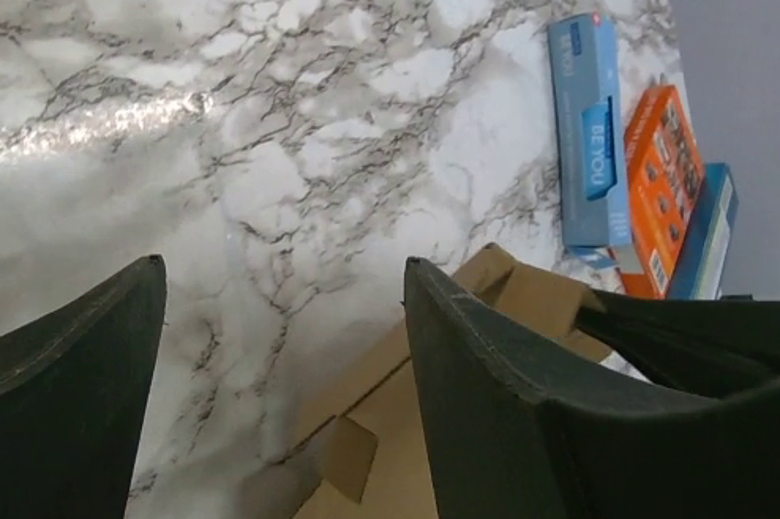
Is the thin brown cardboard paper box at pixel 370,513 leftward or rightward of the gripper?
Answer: right
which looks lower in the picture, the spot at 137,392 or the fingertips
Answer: the spot at 137,392
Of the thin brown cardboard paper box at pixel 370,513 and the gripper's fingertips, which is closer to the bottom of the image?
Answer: the thin brown cardboard paper box at pixel 370,513
